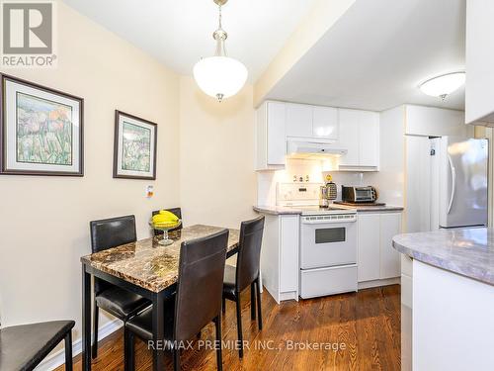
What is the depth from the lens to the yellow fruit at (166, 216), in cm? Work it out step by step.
Opposite edges: (156, 217), (179, 219)
Actual size parallel to the image plane: about 18.3 cm
Size in pixels = sqrt((179 - 156)^2 + (219 - 217)^2) = 23 px
Focal length: about 220 px
Depth = focal length * actual size / size in pixels = 220 * 18.3 / 23 = 175.0 cm
